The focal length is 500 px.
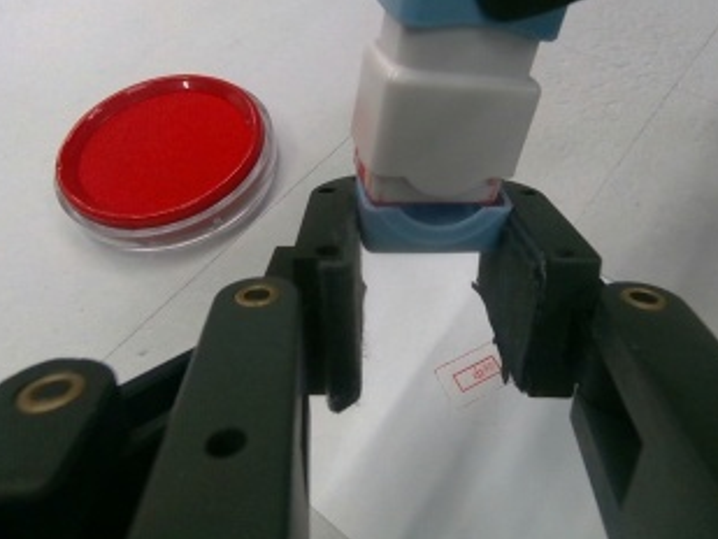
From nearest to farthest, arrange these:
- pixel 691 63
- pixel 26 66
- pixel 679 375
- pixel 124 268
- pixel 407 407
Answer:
1. pixel 679 375
2. pixel 407 407
3. pixel 124 268
4. pixel 691 63
5. pixel 26 66

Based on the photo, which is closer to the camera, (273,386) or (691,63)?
(273,386)

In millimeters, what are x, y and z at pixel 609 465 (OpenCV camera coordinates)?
(36, 28, 69)

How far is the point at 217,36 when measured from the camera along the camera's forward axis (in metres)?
0.247

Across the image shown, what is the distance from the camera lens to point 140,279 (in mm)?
174

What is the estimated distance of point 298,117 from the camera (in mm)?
210

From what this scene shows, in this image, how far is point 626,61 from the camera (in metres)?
0.210

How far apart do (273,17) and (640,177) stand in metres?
0.188

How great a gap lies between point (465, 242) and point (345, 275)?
0.024 meters

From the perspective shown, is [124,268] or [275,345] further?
[124,268]

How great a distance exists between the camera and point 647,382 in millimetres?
59

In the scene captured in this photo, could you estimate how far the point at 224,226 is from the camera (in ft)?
0.595

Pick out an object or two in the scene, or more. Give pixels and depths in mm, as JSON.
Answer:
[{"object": "small blocky stamp", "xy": [442, 119], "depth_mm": 76}]

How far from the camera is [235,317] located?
7.3cm

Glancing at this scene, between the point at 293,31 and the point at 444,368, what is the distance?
0.183 m

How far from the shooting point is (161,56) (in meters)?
0.243

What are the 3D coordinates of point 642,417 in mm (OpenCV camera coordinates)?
(34, 18, 59)

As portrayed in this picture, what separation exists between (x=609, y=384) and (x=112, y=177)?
0.174 metres
